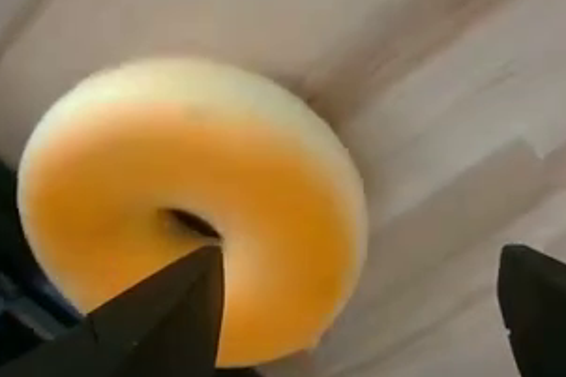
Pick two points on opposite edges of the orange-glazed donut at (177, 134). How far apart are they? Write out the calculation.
Physical span: about 7.1 cm
Edge pixels: (31, 139), (359, 267)
Span in the image = sqrt((359 - 31)^2 + (267 - 139)^2) = 352 px
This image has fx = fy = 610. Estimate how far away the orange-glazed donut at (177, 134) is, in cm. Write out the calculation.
Distance from the camera = focal length * physical span / span in the image = 610 * 7.1 / 352 = 12.3 cm
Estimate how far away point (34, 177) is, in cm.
11.9
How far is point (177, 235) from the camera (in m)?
0.129
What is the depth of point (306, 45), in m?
0.131
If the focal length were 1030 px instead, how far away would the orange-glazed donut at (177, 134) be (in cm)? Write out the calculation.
Distance from the camera = focal length * physical span / span in the image = 1030 * 7.1 / 352 = 20.8 cm
